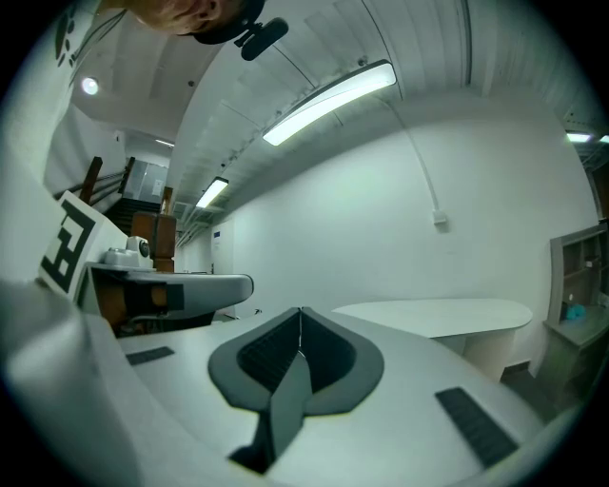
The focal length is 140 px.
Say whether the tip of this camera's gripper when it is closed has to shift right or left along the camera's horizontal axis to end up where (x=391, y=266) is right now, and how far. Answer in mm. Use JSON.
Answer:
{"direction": "right", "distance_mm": 674}

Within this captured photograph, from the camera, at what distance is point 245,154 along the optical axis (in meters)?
1.795

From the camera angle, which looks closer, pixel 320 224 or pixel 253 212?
pixel 320 224

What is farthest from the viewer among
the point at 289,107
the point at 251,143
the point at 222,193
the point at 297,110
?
the point at 222,193

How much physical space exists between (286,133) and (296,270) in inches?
55.37

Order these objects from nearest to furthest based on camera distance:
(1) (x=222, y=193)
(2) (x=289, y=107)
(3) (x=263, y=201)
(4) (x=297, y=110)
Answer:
(4) (x=297, y=110), (2) (x=289, y=107), (3) (x=263, y=201), (1) (x=222, y=193)

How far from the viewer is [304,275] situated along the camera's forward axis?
1.552 meters

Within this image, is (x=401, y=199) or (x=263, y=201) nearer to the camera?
(x=401, y=199)

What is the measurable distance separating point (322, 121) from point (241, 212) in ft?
6.822

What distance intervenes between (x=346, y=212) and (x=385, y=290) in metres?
0.755

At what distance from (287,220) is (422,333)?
1.641 meters

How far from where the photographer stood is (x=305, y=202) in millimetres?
1614

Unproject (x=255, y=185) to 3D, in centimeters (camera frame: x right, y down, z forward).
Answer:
(-89.2, -97.4, 238.5)

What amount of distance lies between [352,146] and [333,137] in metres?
0.312

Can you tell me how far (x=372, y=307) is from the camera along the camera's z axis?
91.9 centimetres

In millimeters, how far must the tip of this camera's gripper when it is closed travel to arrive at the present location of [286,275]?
1665

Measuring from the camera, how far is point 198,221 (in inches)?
145.72

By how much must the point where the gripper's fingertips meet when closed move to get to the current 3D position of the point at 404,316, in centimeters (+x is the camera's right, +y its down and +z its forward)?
(57.8, 38.8, 57.2)

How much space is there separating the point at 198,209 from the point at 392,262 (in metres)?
3.908

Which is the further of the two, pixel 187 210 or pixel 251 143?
pixel 187 210

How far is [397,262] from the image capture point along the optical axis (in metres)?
0.996

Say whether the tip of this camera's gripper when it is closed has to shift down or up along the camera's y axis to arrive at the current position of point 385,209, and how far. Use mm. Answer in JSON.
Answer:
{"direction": "up", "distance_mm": 300}

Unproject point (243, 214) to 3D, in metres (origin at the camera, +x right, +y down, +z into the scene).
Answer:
(-1.183, -0.481, 2.570)

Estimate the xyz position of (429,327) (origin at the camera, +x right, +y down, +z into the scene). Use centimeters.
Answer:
(57.9, 41.2, 48.7)

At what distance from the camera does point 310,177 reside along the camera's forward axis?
5.254ft

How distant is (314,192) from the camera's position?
1549 millimetres

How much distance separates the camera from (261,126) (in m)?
1.359
